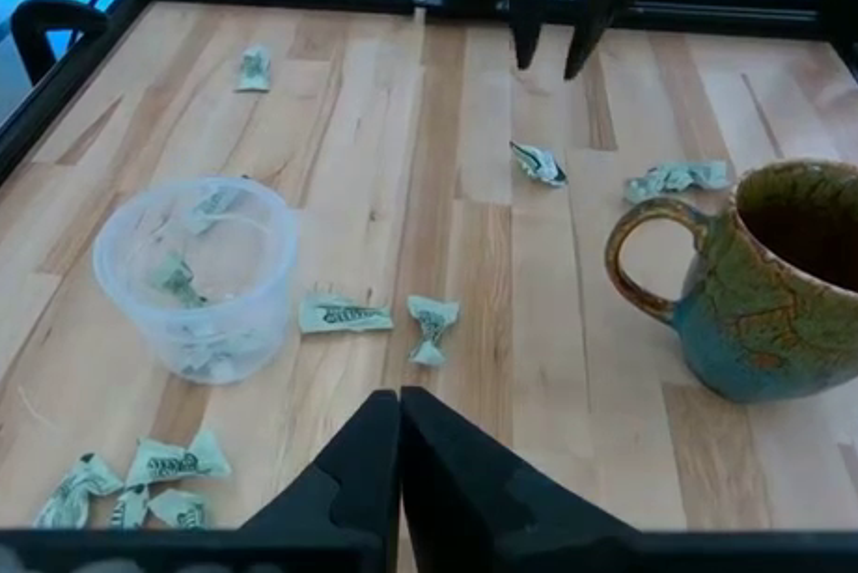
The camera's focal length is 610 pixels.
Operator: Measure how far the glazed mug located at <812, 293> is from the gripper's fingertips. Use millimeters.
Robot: about 245 millimeters
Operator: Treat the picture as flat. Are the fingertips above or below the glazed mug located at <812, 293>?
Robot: below
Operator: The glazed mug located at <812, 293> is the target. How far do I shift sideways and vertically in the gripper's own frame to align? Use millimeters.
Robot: right: 191 millimeters, down: 27 millimeters
